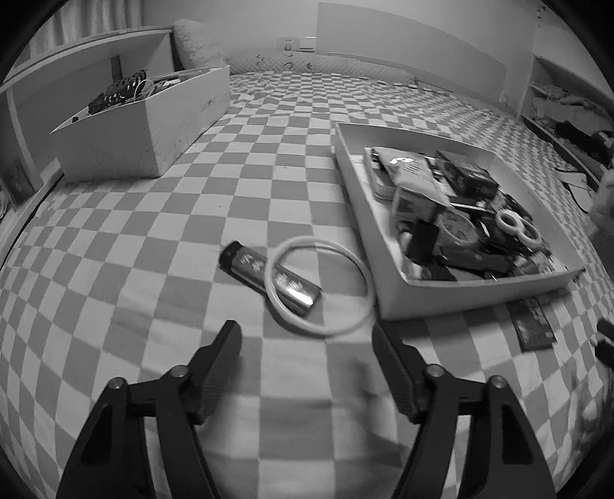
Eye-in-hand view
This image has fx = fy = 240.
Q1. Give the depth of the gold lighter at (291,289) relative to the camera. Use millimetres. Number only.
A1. 156

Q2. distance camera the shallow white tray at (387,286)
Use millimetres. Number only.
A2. 142

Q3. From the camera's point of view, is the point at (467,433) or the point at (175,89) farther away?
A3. point at (175,89)

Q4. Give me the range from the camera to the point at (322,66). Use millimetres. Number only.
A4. 761

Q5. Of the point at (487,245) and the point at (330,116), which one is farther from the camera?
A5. point at (330,116)

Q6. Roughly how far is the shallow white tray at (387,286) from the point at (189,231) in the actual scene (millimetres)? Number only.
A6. 171

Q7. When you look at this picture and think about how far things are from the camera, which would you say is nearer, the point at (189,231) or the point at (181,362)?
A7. point at (181,362)

